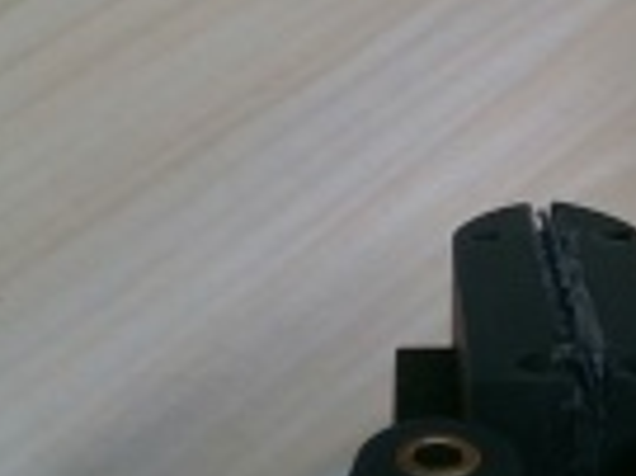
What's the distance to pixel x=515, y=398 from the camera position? approx. 8cm
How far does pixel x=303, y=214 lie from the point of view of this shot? approx. 19cm
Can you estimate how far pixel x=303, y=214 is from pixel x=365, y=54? approx. 4cm
